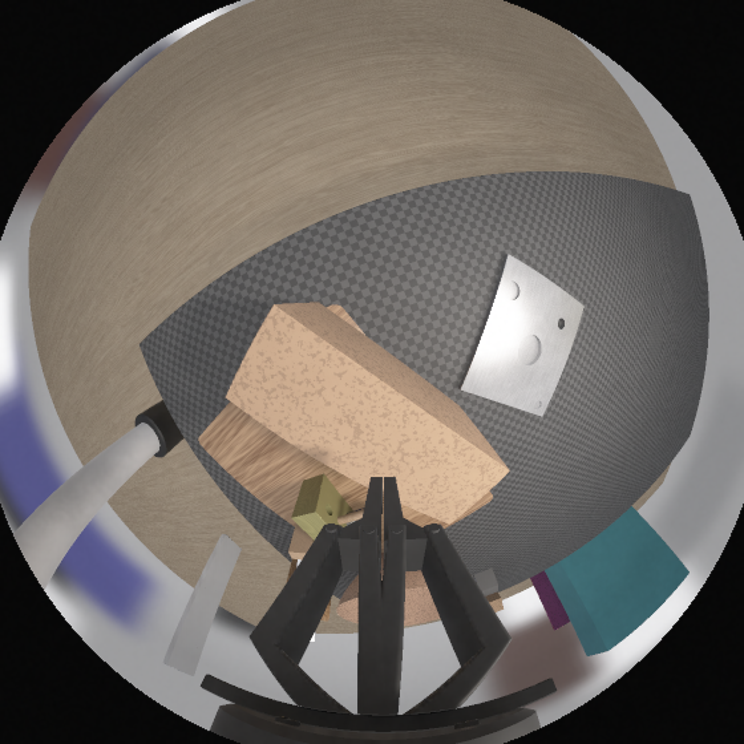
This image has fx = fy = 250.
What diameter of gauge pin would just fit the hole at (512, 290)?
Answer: 2.5 centimetres
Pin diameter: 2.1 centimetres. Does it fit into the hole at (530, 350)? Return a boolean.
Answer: true
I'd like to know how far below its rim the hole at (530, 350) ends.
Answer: 0.7 centimetres
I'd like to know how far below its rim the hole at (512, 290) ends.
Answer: 0.5 centimetres
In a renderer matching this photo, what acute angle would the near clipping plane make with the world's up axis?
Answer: 74 degrees
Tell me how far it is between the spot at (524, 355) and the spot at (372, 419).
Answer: 25.1 centimetres
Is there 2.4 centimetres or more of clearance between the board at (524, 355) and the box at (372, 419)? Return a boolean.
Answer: false
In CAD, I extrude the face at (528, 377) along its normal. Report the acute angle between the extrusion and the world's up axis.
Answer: 0 degrees
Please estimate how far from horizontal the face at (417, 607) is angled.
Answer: 65 degrees
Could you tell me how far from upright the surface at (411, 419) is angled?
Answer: 90 degrees
